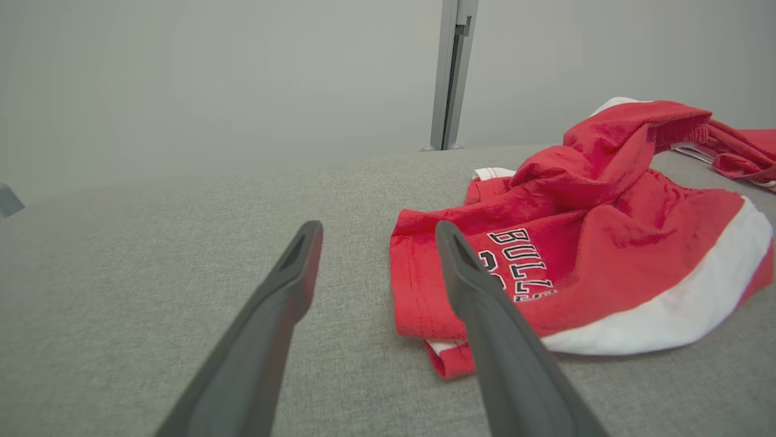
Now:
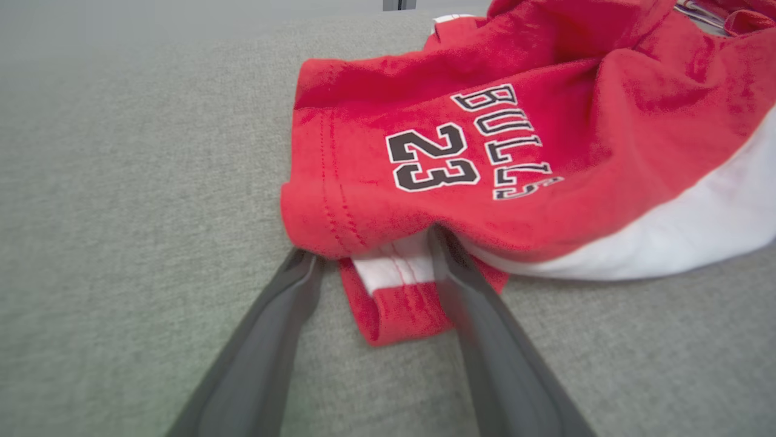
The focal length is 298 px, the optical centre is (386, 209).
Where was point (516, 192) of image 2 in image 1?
[528, 298]
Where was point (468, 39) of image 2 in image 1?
[497, 200]
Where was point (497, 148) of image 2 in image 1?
[517, 268]
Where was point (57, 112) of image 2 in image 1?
[239, 222]
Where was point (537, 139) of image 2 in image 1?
[543, 264]
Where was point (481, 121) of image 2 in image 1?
[506, 251]
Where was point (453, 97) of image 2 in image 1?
[488, 234]
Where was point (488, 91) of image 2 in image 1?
[511, 232]
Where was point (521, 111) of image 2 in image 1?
[532, 246]
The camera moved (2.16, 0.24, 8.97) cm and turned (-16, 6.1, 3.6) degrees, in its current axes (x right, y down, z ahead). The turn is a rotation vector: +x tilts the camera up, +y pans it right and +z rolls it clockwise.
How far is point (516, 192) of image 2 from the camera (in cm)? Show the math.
Same point in image 1: (528, 298)
Lens distortion: small
Without the rotation = (528, 298) rotated by (16, -6.1, -3.6) degrees = (489, 203)
Shift in x = 489 - 516 = -27 px
Pixels from centre = 489 - 386 = 103 px
Depth = (focal length × move right - pixels from centre × move ahead) / shift = (298 × 2.16 - 103 × 8.97) / (-27) = (643.68 - 923.91) / (-27) = -280.23 / (-27) = 10.4 cm
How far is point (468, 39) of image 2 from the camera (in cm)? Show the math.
Same point in image 1: (497, 200)
Lens distortion: small
Without the rotation = (497, 200) rotated by (16, -6.1, -3.6) degrees = (463, 109)
Shift in y = 109 - 39 = 70 px
Pixels from centre = 109 - 209 = -100 px
Depth = (focal length × move down - pixels from centre × move ahead) / shift = (298 × 0.24 - (-100) × 8.97) / 70 = (71.52 - (-897)) / 70 = 968.52 / 70 = 13.8 cm
